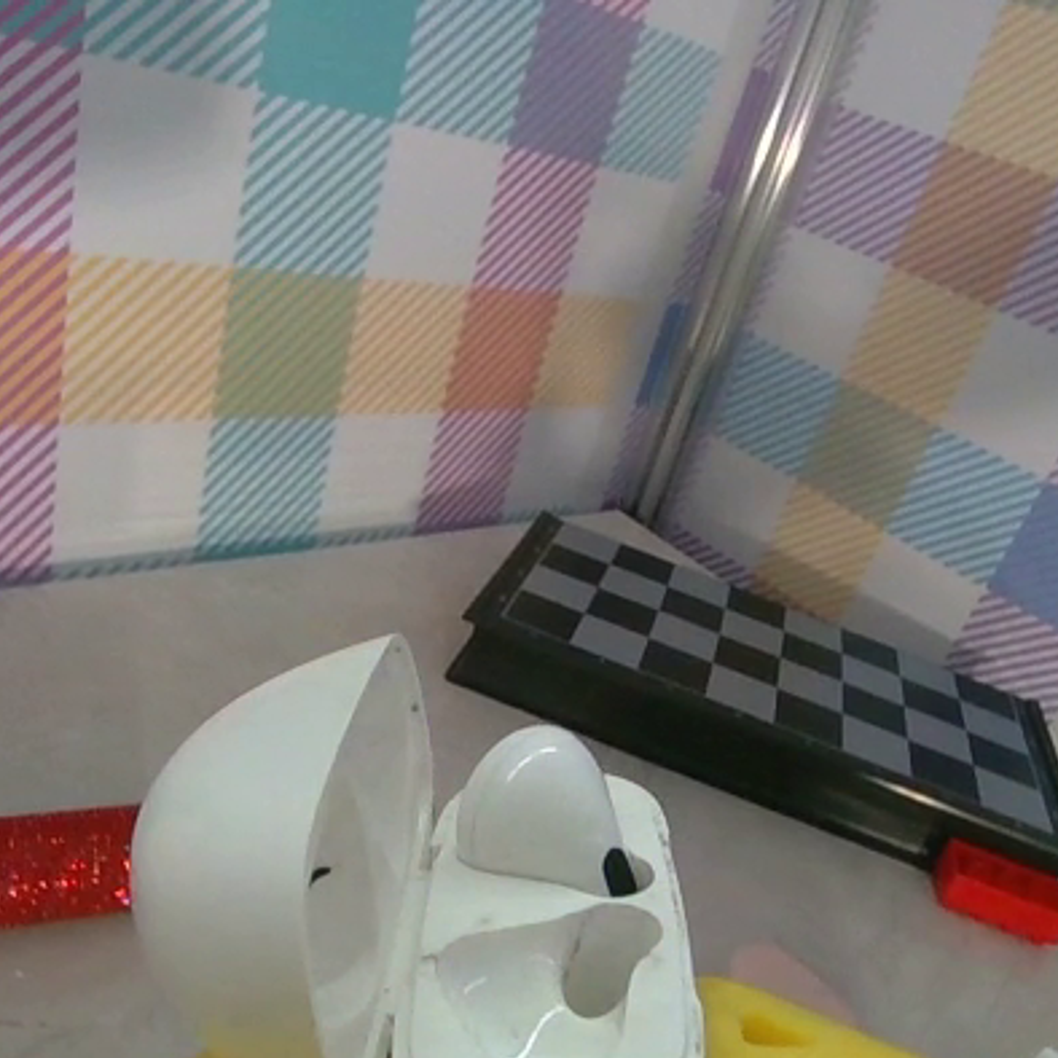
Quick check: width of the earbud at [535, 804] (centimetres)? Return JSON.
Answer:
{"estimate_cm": 1.3}
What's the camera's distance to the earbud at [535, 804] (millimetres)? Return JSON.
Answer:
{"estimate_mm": 84}
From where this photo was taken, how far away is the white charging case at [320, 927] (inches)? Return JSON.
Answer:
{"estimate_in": 2.5}
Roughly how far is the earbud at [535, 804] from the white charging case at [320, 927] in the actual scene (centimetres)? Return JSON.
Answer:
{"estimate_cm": 2.4}
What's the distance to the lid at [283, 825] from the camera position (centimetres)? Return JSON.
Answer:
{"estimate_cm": 6.2}
